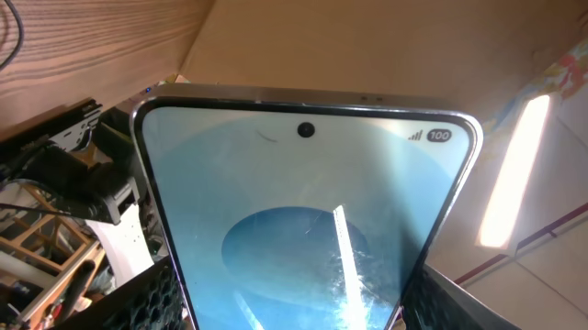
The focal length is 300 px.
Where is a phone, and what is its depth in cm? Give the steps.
Position in the image: (305, 184)
Edges: (156, 205), (443, 219)
Apparent size = √((443 - 156)² + (219 - 205)²) = 287 px
Physical size ≈ 7.0 cm
Distance = focal length × physical size / apparent size = 300 × 7.0 / 287 = 7.3 cm
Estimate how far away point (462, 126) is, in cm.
6.0
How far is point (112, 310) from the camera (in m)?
0.061
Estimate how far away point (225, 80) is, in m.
0.873
